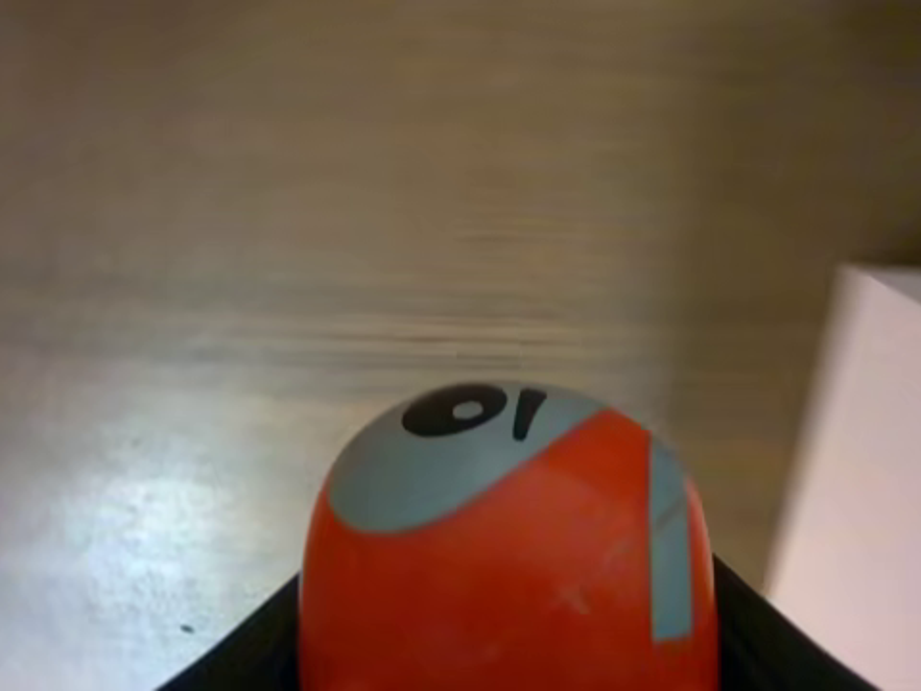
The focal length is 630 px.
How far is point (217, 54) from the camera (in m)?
0.202
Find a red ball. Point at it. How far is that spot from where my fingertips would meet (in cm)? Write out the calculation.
Where the fingertips would meet: pixel (512, 567), depth ≈ 9.5 cm
Red ball: pixel (507, 572), depth ≈ 6.3 cm
Ahead = object depth − fingertip depth = 6.3 − 9.5 = -3.2 cm
Right of the fingertips ≈ 0.0 cm
Down from the fingertips ≈ -1.1 cm
Total distance = √(ahead² + right² + down²) = √((-3.2)² + 0.0² + (-1.1)²) = 3.4 cm
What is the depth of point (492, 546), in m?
0.065
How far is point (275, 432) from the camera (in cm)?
25.1
